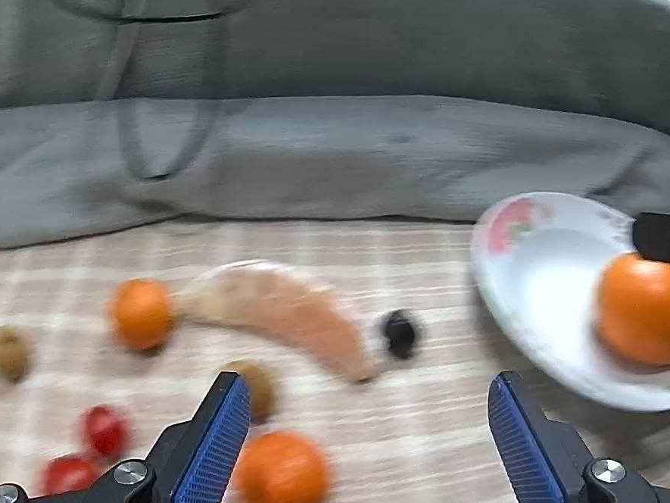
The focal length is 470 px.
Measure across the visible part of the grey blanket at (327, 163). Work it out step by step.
Actual size ≈ 8.0 cm
Edges: (325, 98), (329, 217)
Size in pixels = √((329 − 325)² + (217 − 98)²) = 119 px
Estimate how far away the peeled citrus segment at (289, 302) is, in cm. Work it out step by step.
Actual size ≈ 3.8 cm
Edges: (276, 338), (301, 272)
Size in pixels = √((301 − 276)² + (338 − 272)²) = 71 px
Distance = focal length × actual size ÷ size in pixels = 470 × 3.8 ÷ 71 = 25.2 cm
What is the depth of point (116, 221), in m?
0.28
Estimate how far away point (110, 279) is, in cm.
25.2
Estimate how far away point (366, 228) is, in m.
0.32
